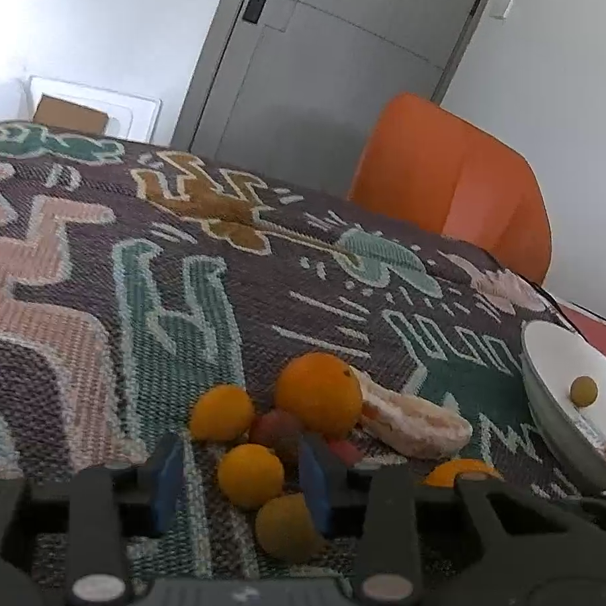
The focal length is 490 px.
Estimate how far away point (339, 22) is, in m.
1.417
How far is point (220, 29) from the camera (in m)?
1.392
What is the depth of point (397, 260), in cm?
43.1
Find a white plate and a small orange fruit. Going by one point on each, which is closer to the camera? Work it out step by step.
White plate: pixel (553, 349), depth ≈ 35.5 cm
Small orange fruit: pixel (317, 386), depth ≈ 20.6 cm
Compare the depths: 20.6 < 35.5
Answer: small orange fruit
